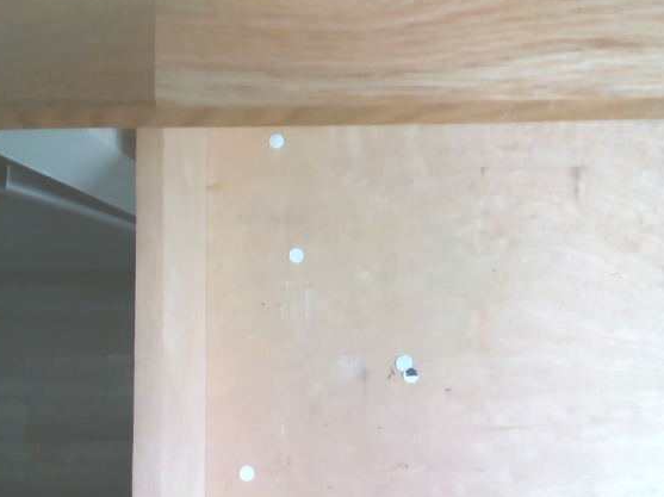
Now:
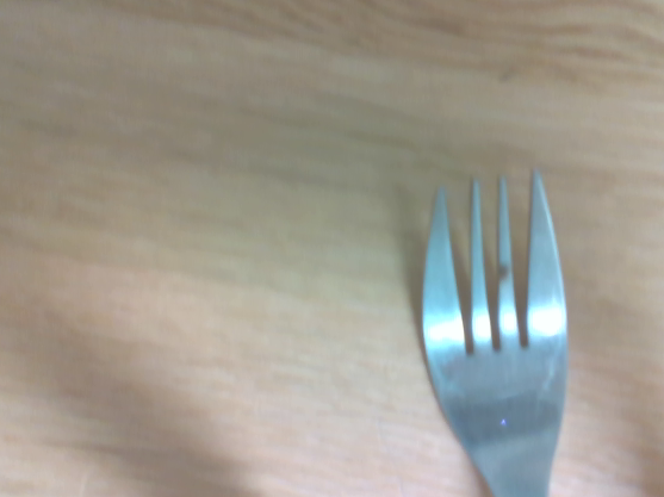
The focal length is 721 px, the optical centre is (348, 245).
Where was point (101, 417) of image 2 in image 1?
out of view
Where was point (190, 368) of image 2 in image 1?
out of view
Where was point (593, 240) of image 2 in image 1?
out of view
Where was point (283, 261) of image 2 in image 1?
out of view
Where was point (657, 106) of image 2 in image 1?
out of view
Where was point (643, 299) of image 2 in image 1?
out of view
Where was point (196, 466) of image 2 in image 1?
out of view
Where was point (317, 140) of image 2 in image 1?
out of view
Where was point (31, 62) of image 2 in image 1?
out of view
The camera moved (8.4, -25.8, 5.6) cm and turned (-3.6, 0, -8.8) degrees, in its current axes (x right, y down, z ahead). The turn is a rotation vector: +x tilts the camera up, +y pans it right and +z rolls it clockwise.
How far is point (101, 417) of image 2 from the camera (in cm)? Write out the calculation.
Same point in image 1: out of view, so can't triangulate
Estimated depth: about 14.9 cm
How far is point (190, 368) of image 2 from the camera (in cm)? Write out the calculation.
Same point in image 1: out of view, so can't triangulate
Estimated depth: about 14.8 cm
